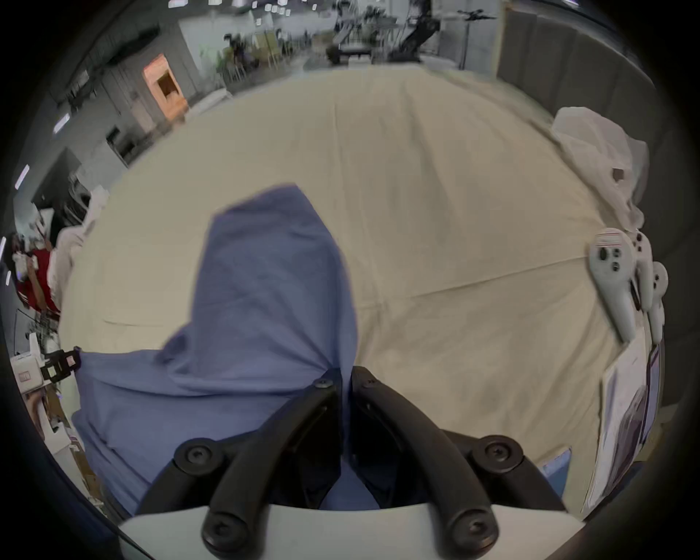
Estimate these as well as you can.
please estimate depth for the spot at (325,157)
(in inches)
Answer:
8.2 in
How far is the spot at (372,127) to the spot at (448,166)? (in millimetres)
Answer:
116 mm
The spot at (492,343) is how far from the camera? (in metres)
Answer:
0.120 m
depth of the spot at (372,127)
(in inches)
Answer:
8.8 in
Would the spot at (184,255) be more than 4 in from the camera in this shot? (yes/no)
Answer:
yes
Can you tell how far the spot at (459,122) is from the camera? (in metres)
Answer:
0.219 m
